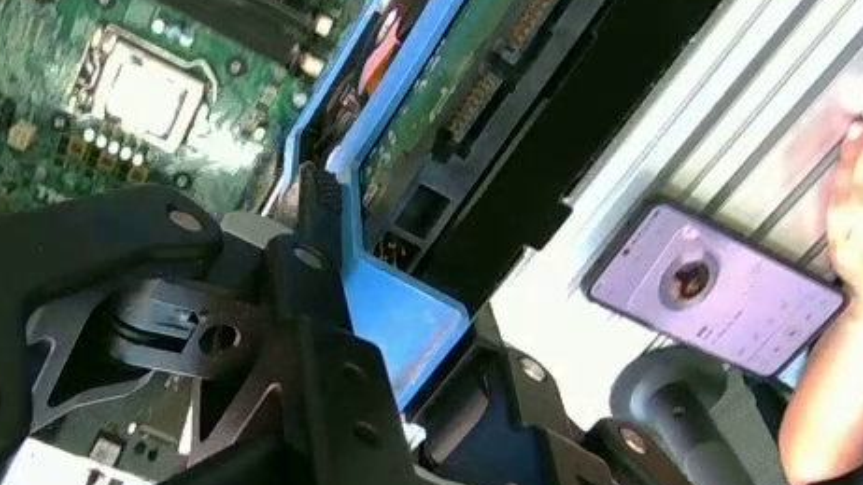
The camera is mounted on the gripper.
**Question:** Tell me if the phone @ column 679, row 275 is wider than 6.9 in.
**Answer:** No.

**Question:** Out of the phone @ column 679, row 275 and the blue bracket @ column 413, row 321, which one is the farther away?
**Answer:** The phone.

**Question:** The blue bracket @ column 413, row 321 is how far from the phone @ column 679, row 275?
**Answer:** Approx. 39.4 cm.

